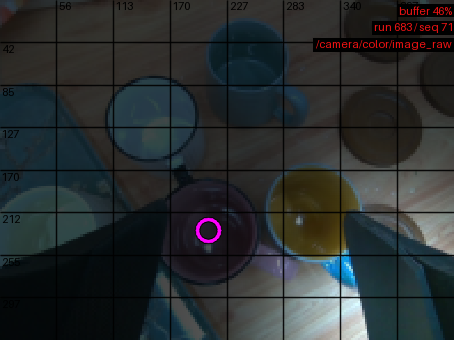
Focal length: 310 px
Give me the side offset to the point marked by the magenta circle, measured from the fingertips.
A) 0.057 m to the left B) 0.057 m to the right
A
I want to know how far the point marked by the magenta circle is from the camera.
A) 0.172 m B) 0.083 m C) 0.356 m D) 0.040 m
C
